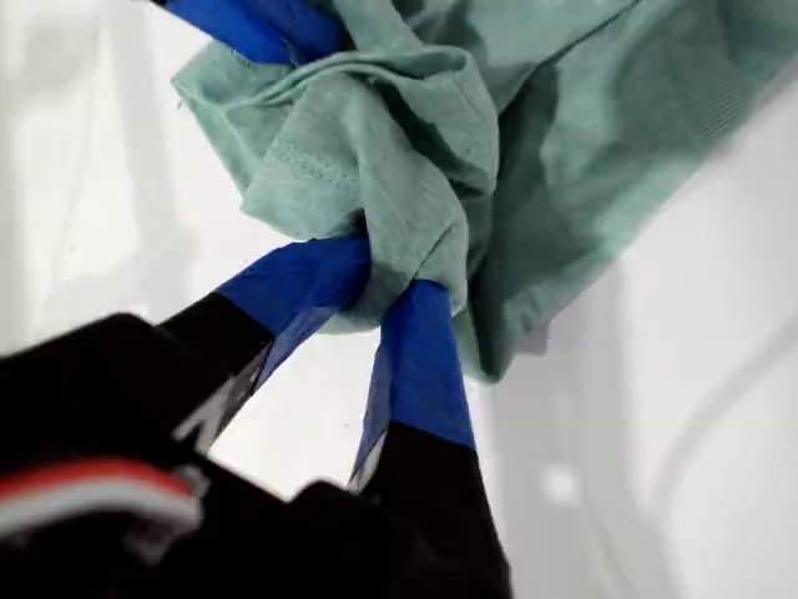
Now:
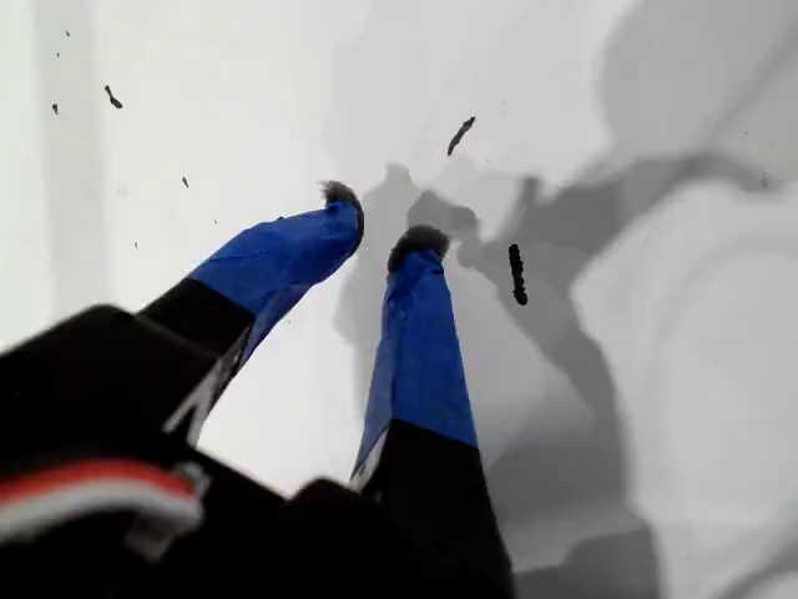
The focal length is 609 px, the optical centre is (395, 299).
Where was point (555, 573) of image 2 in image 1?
out of view
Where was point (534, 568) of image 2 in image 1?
out of view
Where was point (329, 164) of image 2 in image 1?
out of view
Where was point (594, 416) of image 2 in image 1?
out of view
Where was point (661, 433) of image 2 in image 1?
out of view
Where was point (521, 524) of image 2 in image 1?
out of view
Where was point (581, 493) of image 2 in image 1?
out of view
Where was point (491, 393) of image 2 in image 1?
out of view
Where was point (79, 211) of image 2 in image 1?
out of view
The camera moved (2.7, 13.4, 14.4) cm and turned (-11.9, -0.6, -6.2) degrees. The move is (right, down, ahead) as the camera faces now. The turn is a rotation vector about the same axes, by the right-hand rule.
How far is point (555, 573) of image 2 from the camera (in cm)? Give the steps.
Match in image 1: out of view, so can't triangulate
Estimated depth ≈ 18.6 cm
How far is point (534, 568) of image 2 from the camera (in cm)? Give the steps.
Match in image 1: out of view, so can't triangulate
Estimated depth ≈ 18.9 cm
